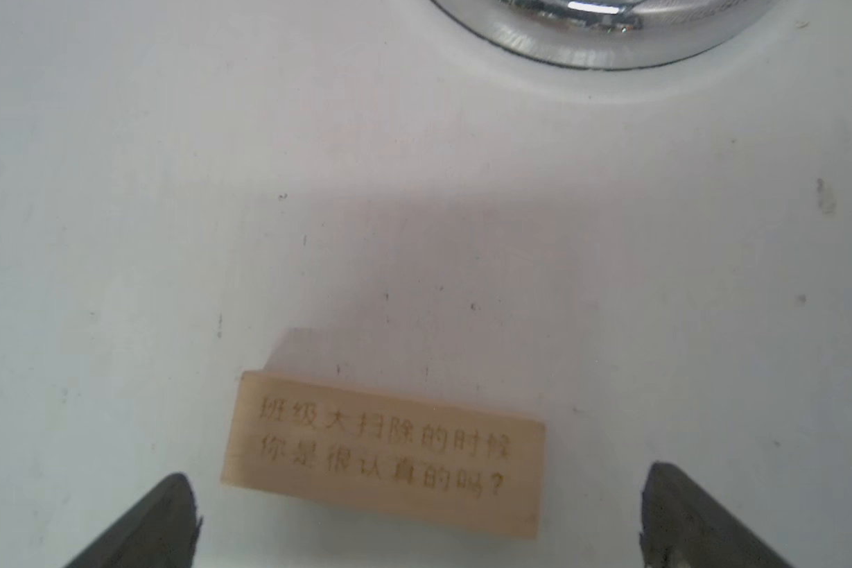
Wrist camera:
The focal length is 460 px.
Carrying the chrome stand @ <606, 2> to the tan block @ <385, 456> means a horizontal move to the left in the frame.
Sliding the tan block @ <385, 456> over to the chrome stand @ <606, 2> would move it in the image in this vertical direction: up.
